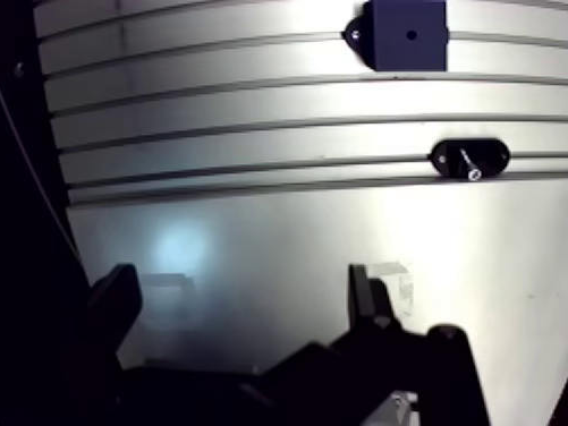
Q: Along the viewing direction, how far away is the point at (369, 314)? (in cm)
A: 12.8 centimeters
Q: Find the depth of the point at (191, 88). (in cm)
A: 48.8 centimeters
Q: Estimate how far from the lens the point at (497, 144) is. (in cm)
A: 48.6 centimeters
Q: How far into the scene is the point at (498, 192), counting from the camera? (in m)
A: 0.507 meters
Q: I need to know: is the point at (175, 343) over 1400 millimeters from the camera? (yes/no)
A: no
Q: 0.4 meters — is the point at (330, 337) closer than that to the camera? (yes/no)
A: no
